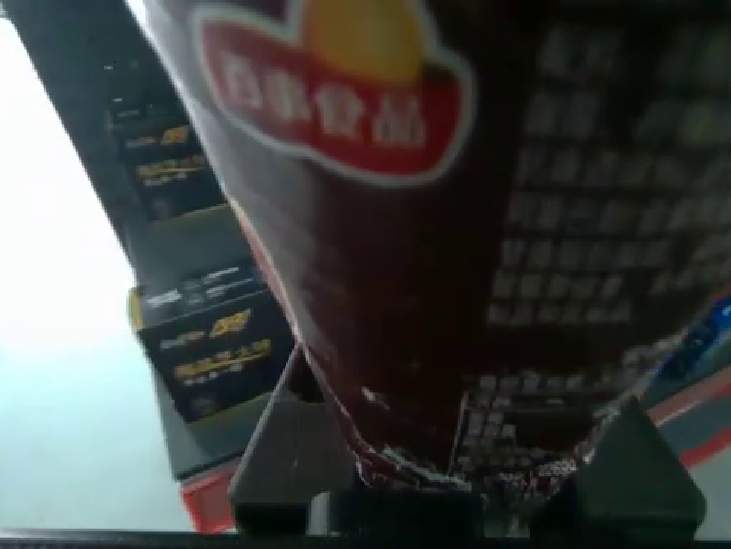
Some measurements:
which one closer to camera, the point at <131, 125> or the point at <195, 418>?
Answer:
the point at <195, 418>
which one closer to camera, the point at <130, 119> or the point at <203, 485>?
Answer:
the point at <203, 485>
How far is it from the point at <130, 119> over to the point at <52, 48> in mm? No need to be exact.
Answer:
65 mm
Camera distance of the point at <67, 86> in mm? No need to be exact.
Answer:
390 mm
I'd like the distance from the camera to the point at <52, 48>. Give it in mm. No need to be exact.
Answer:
373 mm
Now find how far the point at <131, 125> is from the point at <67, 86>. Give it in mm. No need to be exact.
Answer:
50 mm
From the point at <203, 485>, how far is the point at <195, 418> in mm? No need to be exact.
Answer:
45 mm
